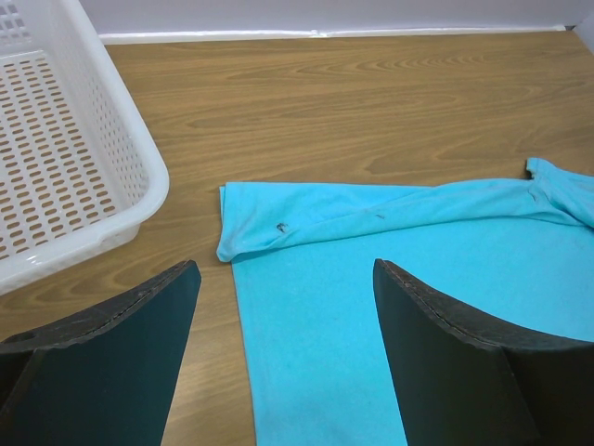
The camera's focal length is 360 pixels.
Q1. What is the distance between the camera and the surface at (265, 253)?
A1. Close to 37.1 cm.

Q2. Please give distance of the surface at (346, 432) from the surface at (311, 70).
A2. Around 44.2 cm, point to point.

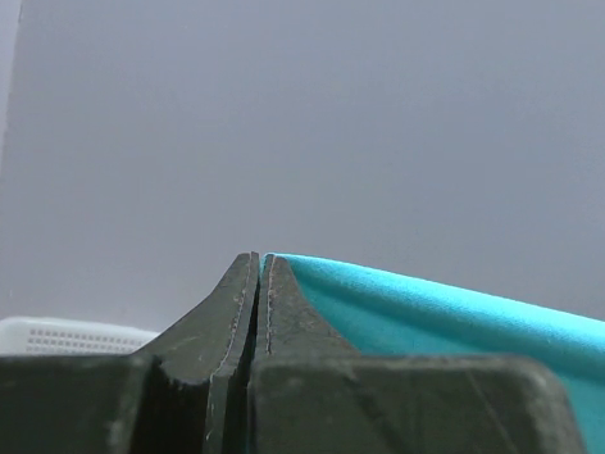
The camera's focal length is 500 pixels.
Q3. What is the distance between the camera and the surface at (537, 168)?
A3. Close to 72.2 cm.

Q4. Please give distance of the surface at (581, 217) from the surface at (571, 280).
A4. Around 10.5 cm, point to point.

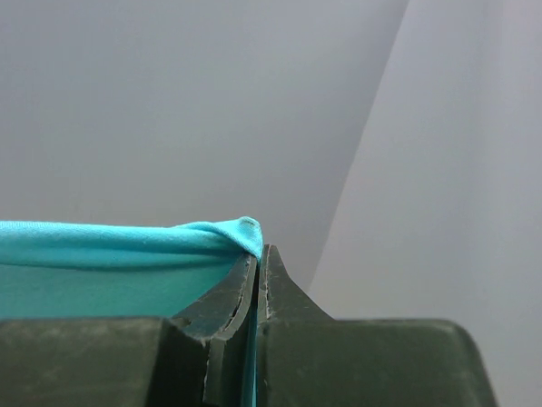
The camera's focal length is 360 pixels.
Q5. What is the distance between the camera and the surface at (452, 308)?
A5. Close to 58.2 cm.

Q6. Please give distance of the surface at (395, 245) from the surface at (95, 99).
A6. Around 62.6 cm, point to point.

